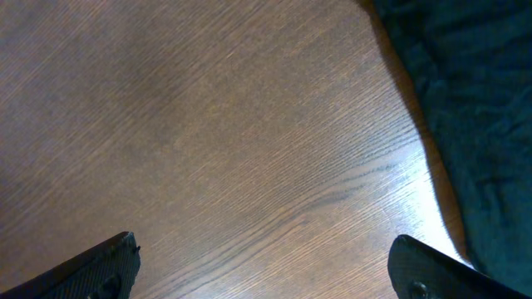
> Does the dark garment near (462,38) appear on the right-hand side relative to the gripper?
Yes
> gripper pushed 9.8 cm where it points... still short of the dark garment near (462,38)?
Yes
> wrist camera: gripper needs up or down to point at the dark garment near (462,38)?
Up
